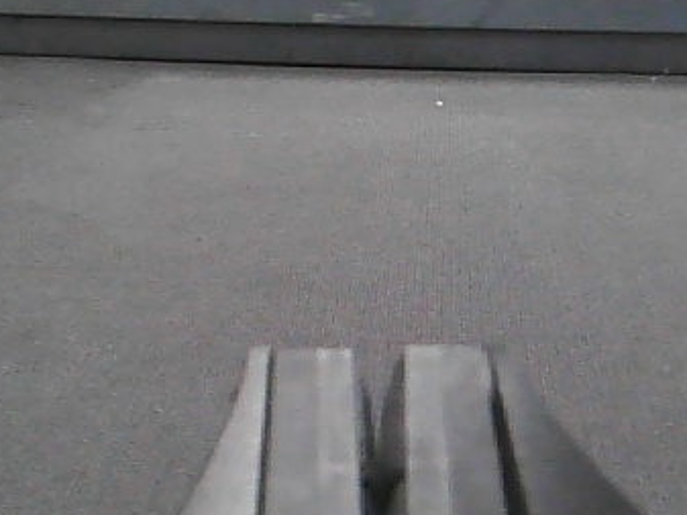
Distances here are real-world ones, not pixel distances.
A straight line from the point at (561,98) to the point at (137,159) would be 35.0 centimetres long.
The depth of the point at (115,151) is 71.5 centimetres.
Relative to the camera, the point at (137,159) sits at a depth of 70.2 centimetres.
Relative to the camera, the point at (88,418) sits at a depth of 42.2 centimetres.
